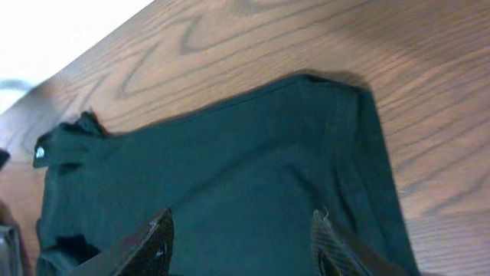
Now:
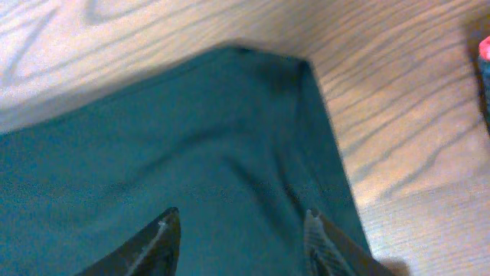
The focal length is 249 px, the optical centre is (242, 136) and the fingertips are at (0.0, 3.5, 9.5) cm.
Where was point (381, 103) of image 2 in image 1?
[430, 128]
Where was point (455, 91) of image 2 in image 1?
out of view
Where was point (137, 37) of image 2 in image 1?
[219, 65]
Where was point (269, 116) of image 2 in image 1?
[328, 135]
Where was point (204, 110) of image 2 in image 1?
[273, 126]
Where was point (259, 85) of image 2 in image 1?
[320, 108]
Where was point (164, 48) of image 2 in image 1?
[240, 75]
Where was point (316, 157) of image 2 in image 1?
[368, 173]
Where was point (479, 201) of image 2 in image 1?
out of view
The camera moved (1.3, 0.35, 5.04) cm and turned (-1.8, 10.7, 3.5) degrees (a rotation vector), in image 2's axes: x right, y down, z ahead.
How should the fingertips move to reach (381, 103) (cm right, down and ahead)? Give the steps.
Same point in image 1: (430, 128)
Lens distortion: small, but the shift is too small to rely on once the turn is undone
Depth ~ 18.9 cm
Right of the camera = (x - centre x) * depth / focal length = (381 - 242) * 18.9 / 249 = 10.6 cm
Down from the camera = (y - centre y) * depth / focal length = (103 - 136) * 18.9 / 249 = -2.5 cm
From the fingertips = (right, down, depth) - fingertips = (10.6, -2.5, 18.9) - (0.0, 3.5, 9.5) = (10.6, -6.0, 9.4) cm
Is that point where the fingertips would close? no
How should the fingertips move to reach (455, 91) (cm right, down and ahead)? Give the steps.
Same point in image 1: out of view, so can't triangulate
Depth ~ 17.6 cm
Right of the camera ~ 15.3 cm
Down from the camera ~ -3.2 cm
From the fingertips = (right, down, depth) - fingertips = (15.3, -3.2, 17.6) - (0.0, 3.5, 9.5) = (15.3, -6.7, 8.1) cm
Is that point where the fingertips would close? no
